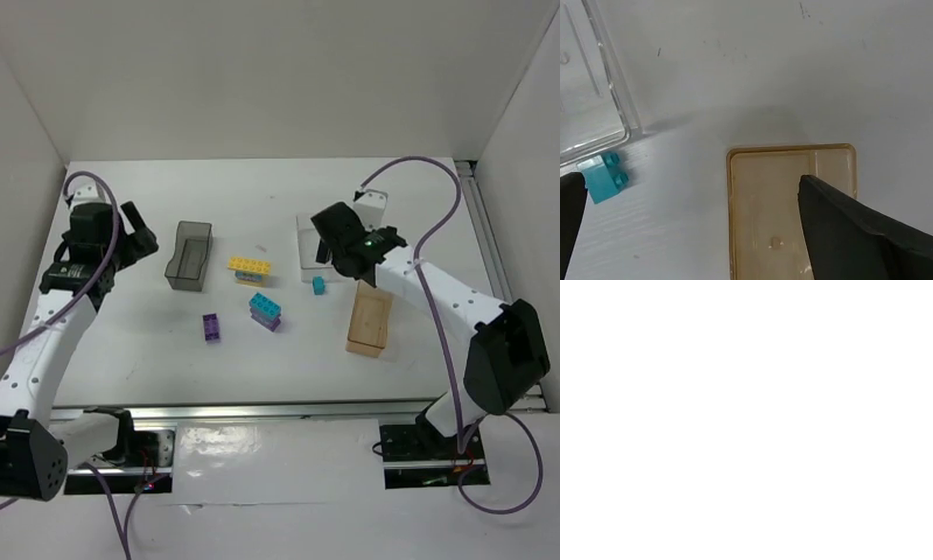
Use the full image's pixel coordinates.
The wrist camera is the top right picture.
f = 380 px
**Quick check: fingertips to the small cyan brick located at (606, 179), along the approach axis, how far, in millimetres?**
63 mm.

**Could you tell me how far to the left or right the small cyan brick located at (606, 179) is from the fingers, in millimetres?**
63 mm to the left.

